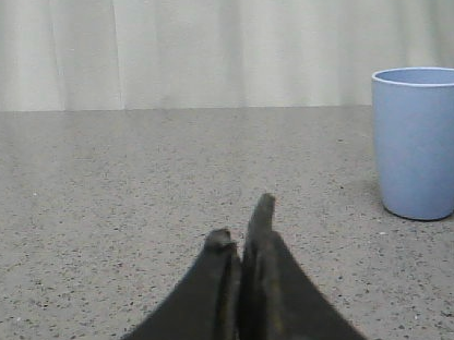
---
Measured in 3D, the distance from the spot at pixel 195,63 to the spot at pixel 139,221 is 0.406 metres.
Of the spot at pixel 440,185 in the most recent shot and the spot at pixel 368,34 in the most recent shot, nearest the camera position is the spot at pixel 440,185 in the most recent shot.
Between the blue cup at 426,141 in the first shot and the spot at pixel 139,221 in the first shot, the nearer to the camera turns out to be the blue cup at 426,141 in the first shot.
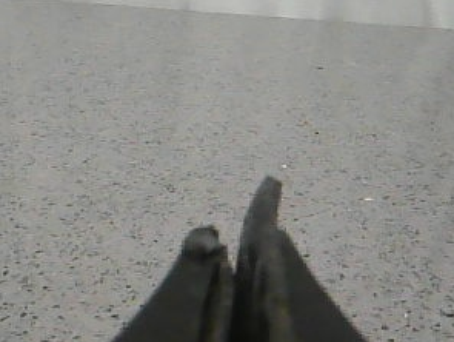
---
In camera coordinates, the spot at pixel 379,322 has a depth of 0.293 metres.
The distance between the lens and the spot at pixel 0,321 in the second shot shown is 0.280 metres.
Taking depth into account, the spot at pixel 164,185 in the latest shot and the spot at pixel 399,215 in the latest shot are 0.121 metres apart.
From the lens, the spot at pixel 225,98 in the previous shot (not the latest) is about 0.800 metres away.
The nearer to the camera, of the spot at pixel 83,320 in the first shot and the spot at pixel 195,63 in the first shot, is the spot at pixel 83,320 in the first shot.
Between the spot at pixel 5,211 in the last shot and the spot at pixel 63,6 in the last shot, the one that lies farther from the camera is the spot at pixel 63,6 in the last shot.
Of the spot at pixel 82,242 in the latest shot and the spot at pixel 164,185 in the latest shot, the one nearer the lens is the spot at pixel 82,242 in the latest shot.
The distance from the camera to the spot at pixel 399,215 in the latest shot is 0.378 metres.
